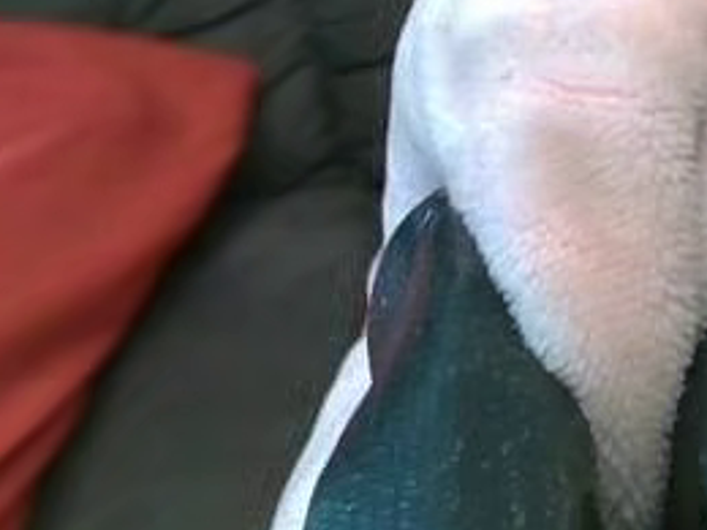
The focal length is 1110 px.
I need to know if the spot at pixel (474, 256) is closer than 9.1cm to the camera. Yep.
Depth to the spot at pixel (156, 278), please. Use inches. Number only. 28.3
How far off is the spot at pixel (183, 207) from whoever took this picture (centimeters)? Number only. 75.2
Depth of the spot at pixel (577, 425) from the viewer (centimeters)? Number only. 6.1
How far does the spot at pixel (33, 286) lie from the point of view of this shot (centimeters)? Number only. 63.8
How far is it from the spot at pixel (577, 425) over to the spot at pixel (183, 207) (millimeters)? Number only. 704
